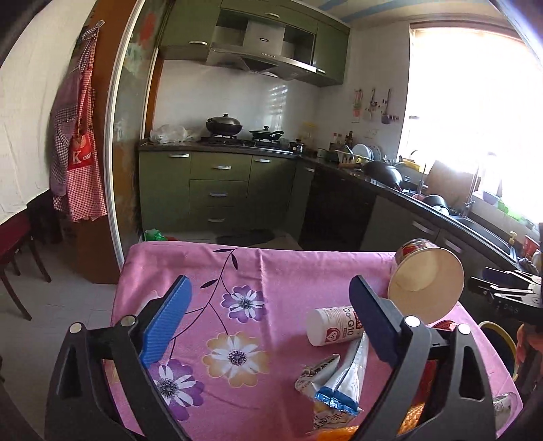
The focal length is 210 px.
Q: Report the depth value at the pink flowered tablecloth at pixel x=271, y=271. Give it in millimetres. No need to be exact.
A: 325 millimetres
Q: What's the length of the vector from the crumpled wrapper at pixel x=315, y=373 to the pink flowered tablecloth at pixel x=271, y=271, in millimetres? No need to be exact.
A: 187 millimetres
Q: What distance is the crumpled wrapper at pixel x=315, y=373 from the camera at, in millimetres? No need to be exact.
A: 152 millimetres
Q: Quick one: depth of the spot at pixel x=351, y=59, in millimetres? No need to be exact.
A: 1537 millimetres
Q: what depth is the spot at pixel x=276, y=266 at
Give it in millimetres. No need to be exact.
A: 332 millimetres
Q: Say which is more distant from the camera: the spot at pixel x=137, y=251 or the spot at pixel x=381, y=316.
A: The spot at pixel x=137, y=251
